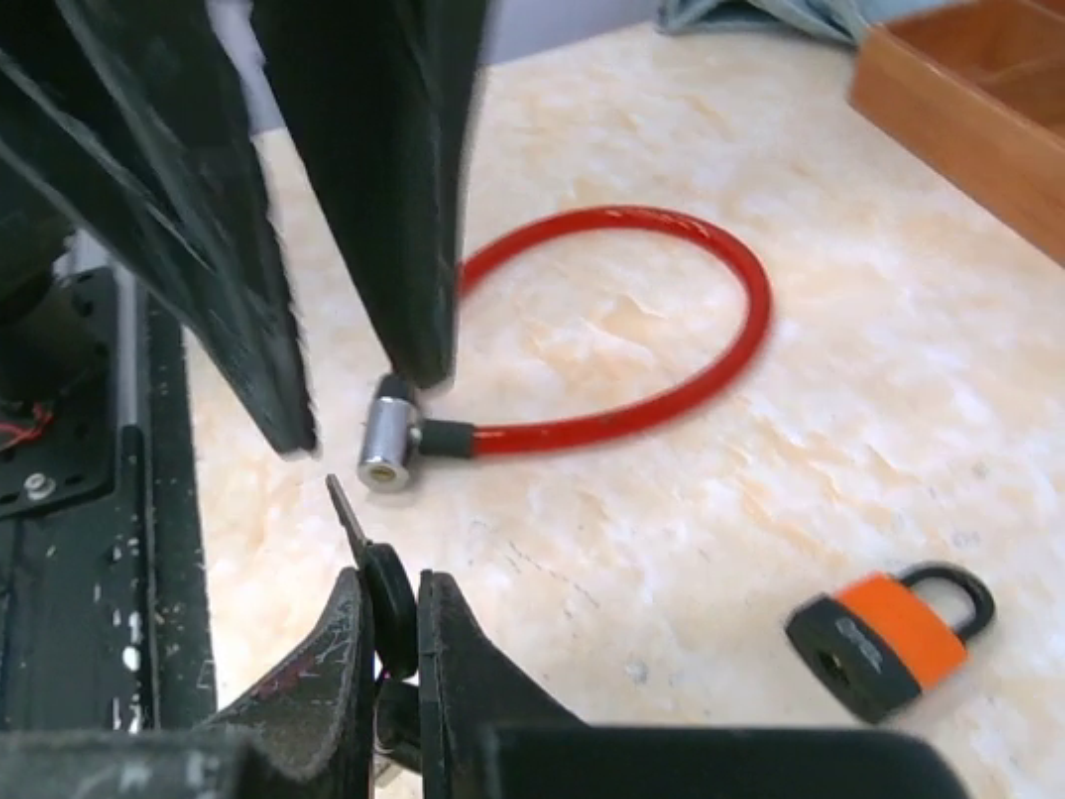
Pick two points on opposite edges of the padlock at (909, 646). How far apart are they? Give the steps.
Actual span ≈ 4.2 cm
Edges: (865, 579), (935, 684)
Span in pixels = √((935 − 865)² + (684 − 579)²) = 126 px
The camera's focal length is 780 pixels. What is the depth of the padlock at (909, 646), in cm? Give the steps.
Distance = focal length × actual span / span in pixels = 780 × 4.2 / 126 = 26.0 cm
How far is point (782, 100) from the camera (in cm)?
52.6
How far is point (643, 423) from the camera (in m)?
0.367
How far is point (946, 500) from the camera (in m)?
0.322
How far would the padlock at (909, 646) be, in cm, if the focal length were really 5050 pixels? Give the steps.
Distance = focal length × actual span / span in pixels = 5050 × 4.2 / 126 = 168.3 cm
